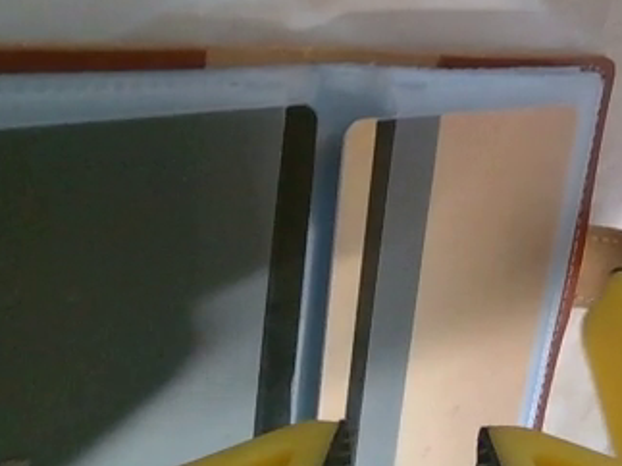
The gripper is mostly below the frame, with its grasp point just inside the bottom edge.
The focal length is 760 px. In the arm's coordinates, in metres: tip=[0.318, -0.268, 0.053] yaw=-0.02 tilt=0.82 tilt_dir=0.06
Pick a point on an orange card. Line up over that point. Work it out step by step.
Orange card: pixel (478, 235)
Where the gripper would land: (277, 365)
Offset right in the image ≈ 0.046 m
Offset up in the image ≈ 0.005 m
Image right, in the arm's axes = (cos(yaw), sin(yaw)) = (cos(-0.02), sin(-0.02)) = (1.000, -0.020)
Image up, in the arm's axes = (-sin(yaw), cos(yaw)) = (0.020, 1.000)
Move = offset right · image right + offset up · image up = 0.046 · (1.000, -0.020) + 0.005 · (0.020, 1.000) = (0.046, 0.004) m
Goal = tip + move = (0.318, -0.268) + (0.046, 0.004) = (0.364, -0.264) m
Length of the move = √(0.046² + 0.004²) = 0.046 m
Already lined up (within 0.02 m)? 0.046 ≥ 0.02, so no
